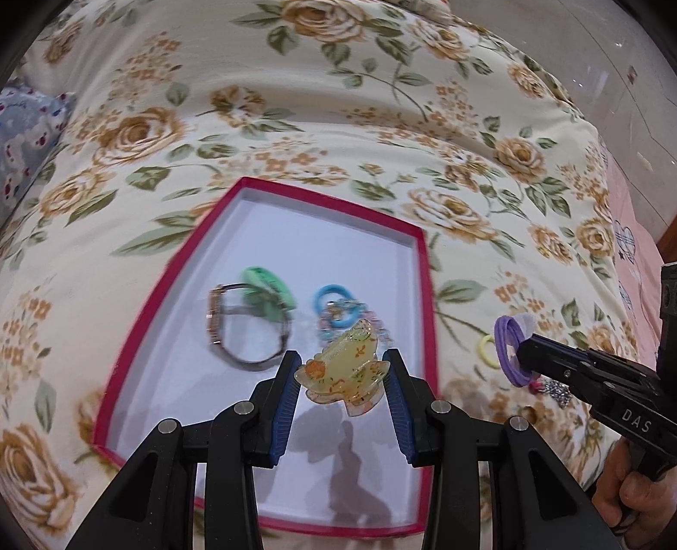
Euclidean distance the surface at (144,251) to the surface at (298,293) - 16.2 centimeters.
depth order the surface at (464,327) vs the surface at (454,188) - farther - The surface at (454,188).
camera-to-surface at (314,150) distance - 39.6 centimeters.
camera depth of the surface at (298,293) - 22.6 centimeters.
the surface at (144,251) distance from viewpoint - 20.9 centimeters.
